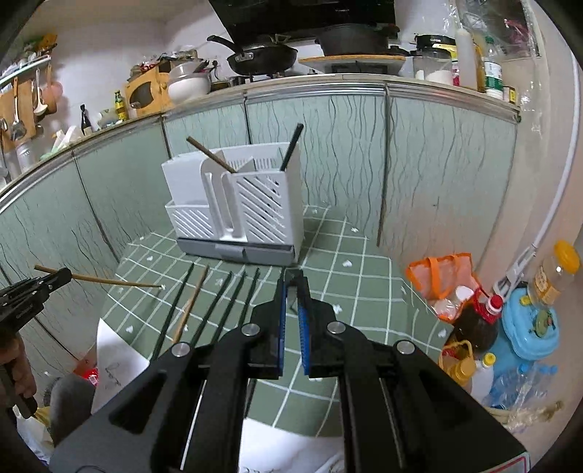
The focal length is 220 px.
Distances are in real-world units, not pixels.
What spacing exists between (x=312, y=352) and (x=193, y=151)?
0.940 metres

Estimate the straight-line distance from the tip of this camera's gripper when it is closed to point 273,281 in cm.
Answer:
22.2

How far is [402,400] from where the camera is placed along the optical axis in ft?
0.155

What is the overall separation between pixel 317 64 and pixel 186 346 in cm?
96.5

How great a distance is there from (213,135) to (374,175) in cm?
58.9

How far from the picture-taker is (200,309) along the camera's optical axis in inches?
12.01

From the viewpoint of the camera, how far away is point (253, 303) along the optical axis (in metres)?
0.309

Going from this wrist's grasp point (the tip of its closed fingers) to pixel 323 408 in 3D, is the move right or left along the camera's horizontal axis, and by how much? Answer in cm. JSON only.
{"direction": "right", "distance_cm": 3.4}

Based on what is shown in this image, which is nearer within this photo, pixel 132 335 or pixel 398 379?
pixel 398 379

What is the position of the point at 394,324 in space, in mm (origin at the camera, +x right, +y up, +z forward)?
(135, -119, 249)

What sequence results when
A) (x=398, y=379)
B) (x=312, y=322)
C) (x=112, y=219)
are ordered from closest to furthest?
1. (x=398, y=379)
2. (x=312, y=322)
3. (x=112, y=219)

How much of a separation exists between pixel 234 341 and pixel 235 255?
298 mm

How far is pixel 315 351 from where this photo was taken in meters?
0.072

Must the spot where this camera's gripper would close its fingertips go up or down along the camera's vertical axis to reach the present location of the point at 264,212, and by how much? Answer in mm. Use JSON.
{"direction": "up", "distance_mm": 66}

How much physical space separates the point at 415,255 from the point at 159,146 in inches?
44.95

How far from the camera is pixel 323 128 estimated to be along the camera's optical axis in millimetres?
614

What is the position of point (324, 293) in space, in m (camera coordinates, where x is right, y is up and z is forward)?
(0.051, -0.089, 0.316)

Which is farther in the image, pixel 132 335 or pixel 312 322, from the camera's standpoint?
pixel 132 335

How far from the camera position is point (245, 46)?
66.6 cm

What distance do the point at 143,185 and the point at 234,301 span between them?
78.1 centimetres

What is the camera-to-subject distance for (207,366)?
0.216ft

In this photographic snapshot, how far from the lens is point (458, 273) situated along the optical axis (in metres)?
0.545

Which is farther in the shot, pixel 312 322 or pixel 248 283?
pixel 248 283

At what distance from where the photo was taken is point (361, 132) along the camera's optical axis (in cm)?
57.7

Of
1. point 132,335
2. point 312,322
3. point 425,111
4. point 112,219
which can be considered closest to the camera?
point 312,322

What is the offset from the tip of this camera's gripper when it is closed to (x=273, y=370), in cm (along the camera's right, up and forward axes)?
(-0.7, -1.1, -6.4)

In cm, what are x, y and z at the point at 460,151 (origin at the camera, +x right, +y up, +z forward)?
(48.7, 23.0, 46.9)
